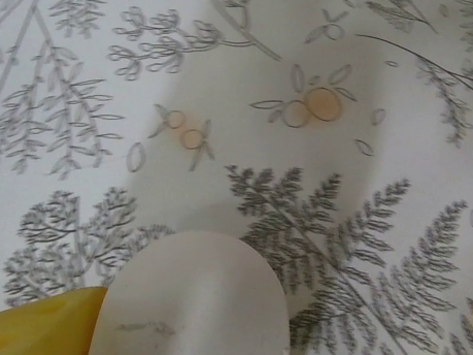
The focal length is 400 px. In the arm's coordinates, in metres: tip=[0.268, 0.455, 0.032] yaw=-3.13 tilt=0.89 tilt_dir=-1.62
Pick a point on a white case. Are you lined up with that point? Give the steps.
White case: pixel (191, 318)
Where the gripper would land if lowered straight down: (292, 309)
Offset right in the picture: about -0.023 m
Offset up in the picture: about -0.003 m
Picture right, in the arm's axes = (cos(yaw), sin(yaw)) = (cos(-3.13), sin(-3.13)) = (-1.000, -0.012)
Picture up, in the arm's axes = (-sin(yaw), cos(yaw)) = (0.012, -1.000)
Move = offset right * picture right + offset up * picture up = -0.023 * (-1.000, -0.012) + (-0.003) * (0.012, -1.000) = (0.023, 0.003) m
New position = tip + move = (0.268, 0.455) + (0.023, 0.003) = (0.291, 0.458) m
Distance to move = sqrt(0.023^2 + 0.003^2) = 0.023 m
Lined up (within 0.02 m)? 0.023 >= 0.02, so no
